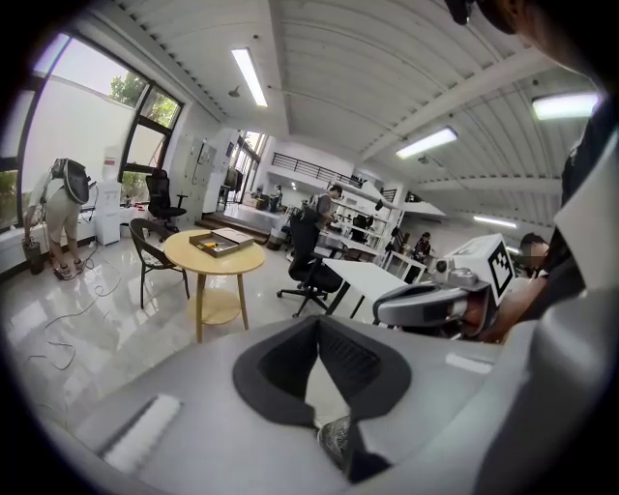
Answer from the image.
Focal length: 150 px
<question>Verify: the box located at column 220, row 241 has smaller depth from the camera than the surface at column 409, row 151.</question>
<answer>Yes</answer>
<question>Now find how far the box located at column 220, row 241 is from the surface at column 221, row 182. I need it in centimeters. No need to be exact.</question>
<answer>389 centimeters</answer>
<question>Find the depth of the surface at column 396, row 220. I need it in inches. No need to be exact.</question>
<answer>145 inches</answer>
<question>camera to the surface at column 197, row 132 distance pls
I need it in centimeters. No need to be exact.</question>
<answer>225 centimeters</answer>
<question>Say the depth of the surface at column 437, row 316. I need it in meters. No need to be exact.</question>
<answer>0.11 meters</answer>
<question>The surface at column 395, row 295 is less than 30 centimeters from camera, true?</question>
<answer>Yes</answer>
